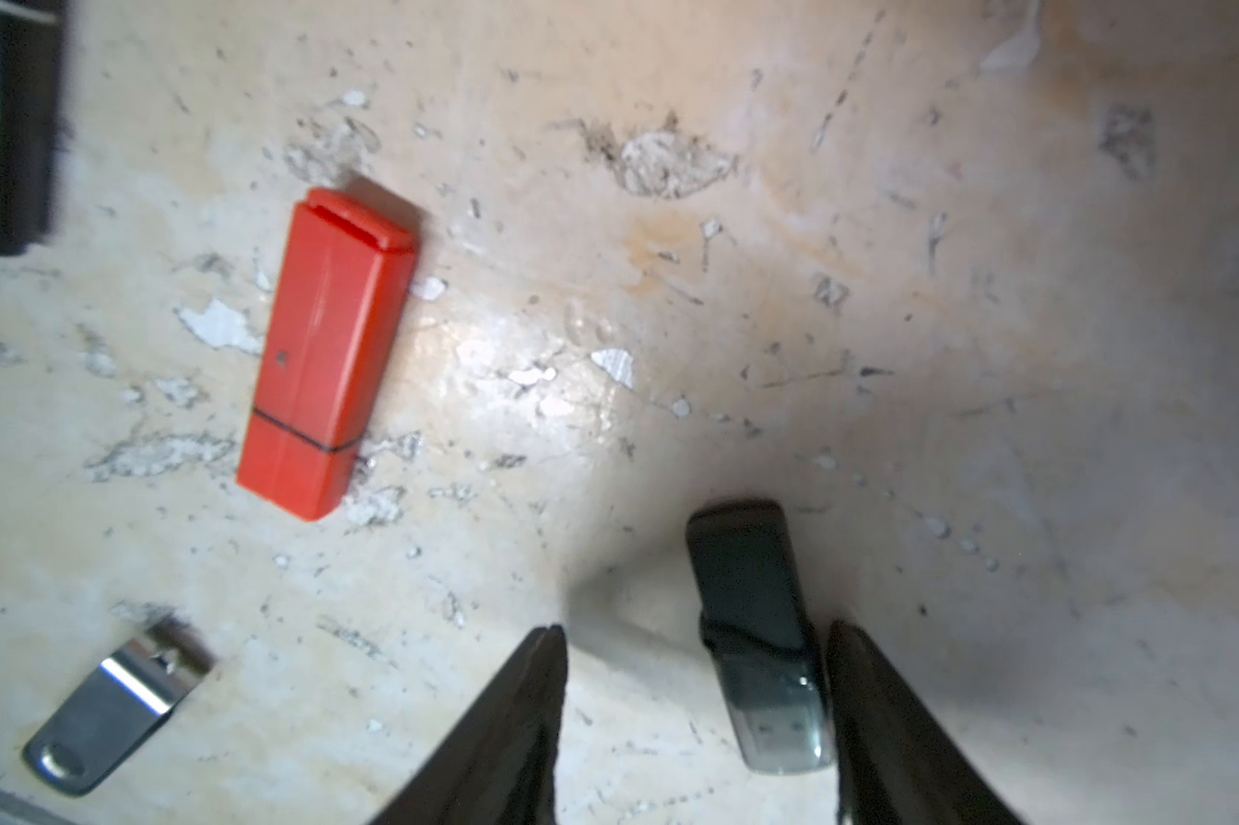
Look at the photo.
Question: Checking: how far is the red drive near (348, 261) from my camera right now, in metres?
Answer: Approx. 0.075m

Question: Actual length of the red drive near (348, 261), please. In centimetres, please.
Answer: Approx. 5.4cm

